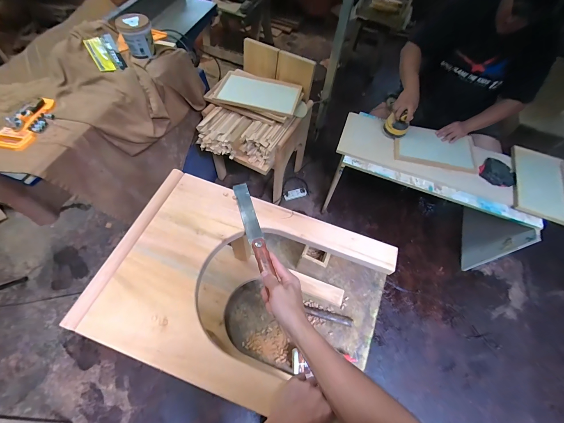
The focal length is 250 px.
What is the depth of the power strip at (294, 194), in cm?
182.3
